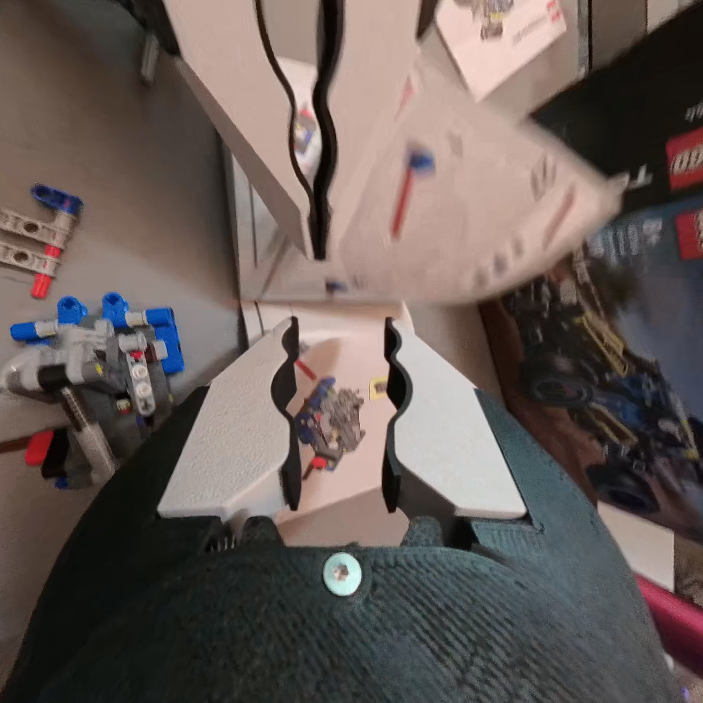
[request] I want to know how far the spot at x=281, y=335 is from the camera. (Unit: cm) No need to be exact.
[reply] Roughly 11 cm.
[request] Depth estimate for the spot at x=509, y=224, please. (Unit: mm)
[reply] Roughly 133 mm.
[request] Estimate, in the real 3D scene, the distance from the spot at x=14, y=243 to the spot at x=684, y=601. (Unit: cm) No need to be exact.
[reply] Estimated: 60 cm.
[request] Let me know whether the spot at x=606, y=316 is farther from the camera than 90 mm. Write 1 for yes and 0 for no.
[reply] 1
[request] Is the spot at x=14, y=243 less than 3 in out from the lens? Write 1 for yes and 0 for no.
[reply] 0
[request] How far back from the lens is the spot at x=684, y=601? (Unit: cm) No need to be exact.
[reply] 34 cm from the camera.
